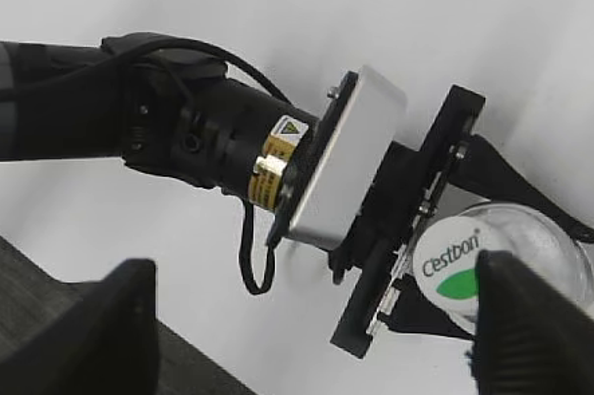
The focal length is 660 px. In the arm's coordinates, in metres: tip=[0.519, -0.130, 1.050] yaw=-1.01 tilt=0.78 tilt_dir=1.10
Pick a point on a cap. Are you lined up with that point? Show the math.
Cap: at (456, 267)
Where the gripper would land if lowered vertically: (457, 310)
Gap right in the picture ≈ 0.000 m
Gap up in the picture ≈ 0.014 m
Picture right, in the arm's axes = (cos(yaw), sin(yaw)) = (cos(-1.01), sin(-1.01)) = (0.532, -0.847)
Picture up, in the arm's axes = (-sin(yaw), cos(yaw)) = (0.847, 0.532)
Move = gap right · picture right + gap up · picture up = 0.000 · (0.532, -0.847) + 0.014 · (0.847, 0.532) = (0.012, 0.007) m
Goal = tip + move = (0.519, -0.130) + (0.012, 0.007) = (0.531, -0.123) m
Length of the move = √(0.012² + 0.007²) = 0.014 m
Lined up (within 0.02 m)? 0.014 < 0.02, so yes
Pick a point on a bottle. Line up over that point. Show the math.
Bottle: at (547, 255)
Where the gripper would land if lowered vertically: (457, 310)
Gap right in the picture ≈ 0.023 m
Gap up in the picture ≈ 0.021 m
Picture right, in the arm's axes = (cos(yaw), sin(yaw)) = (cos(-1.01), sin(-1.01)) = (0.532, -0.847)
Picture up, in the arm's axes = (-sin(yaw), cos(yaw)) = (0.847, 0.532)
Move = gap right · picture right + gap up · picture up = 0.023 · (0.532, -0.847) + 0.021 · (0.847, 0.532) = (0.030, -0.008) m
Goal = tip + move = (0.519, -0.130) + (0.030, -0.008) = (0.549, -0.138) m
Length of the move = √(0.030² + (-0.008)²) = 0.031 m
Lined up to begin with (within 0.02 m)? 0.031 ≥ 0.02, so no
